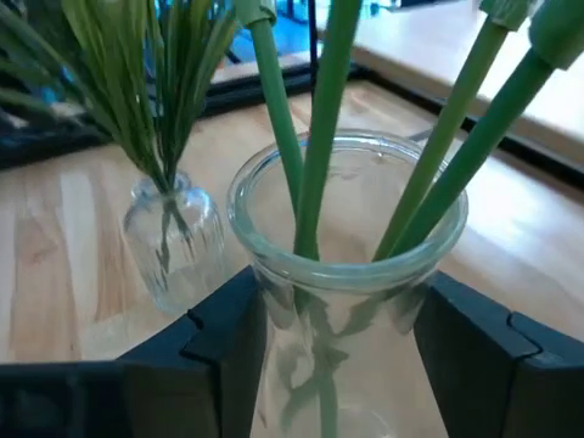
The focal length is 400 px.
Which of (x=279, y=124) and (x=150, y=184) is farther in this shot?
(x=150, y=184)

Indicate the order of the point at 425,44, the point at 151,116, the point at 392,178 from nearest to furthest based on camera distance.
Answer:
the point at 392,178, the point at 151,116, the point at 425,44

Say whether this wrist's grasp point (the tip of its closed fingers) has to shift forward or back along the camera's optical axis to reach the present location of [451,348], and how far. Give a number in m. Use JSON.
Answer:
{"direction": "back", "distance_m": 0.031}

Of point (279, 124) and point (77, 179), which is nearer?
point (279, 124)

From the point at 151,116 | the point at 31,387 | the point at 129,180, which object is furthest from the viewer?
the point at 129,180

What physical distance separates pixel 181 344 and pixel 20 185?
46.6 cm

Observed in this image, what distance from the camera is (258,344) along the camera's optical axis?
0.091m

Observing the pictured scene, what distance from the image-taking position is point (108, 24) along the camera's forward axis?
0.174 metres

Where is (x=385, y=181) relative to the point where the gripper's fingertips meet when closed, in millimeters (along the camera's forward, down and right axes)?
(3, -28, 11)

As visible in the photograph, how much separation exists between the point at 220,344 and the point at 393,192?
0.067 metres

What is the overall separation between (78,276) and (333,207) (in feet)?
0.911

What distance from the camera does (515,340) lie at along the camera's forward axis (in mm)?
62

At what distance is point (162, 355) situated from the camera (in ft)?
0.201

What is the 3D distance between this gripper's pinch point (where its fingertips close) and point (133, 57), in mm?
148

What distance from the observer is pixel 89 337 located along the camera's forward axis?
10.92 inches

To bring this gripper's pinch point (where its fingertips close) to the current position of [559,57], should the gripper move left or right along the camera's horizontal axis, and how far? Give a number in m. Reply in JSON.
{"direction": "right", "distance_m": 0.022}

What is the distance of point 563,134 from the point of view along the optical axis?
175 millimetres

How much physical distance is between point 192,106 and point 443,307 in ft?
0.608

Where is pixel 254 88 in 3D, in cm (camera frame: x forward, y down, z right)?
(58.1, -19.2, -5.4)

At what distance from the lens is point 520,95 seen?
59mm

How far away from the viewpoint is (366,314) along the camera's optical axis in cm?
8.3

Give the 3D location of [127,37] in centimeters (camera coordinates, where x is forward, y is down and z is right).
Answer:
(17.9, -8.2, -7.4)

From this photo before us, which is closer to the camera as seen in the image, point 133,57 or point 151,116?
point 133,57

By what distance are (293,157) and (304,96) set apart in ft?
1.717

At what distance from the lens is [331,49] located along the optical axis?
6.7 cm

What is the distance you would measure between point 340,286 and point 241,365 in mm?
25

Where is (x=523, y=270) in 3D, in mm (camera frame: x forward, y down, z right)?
(298, 40, 180)
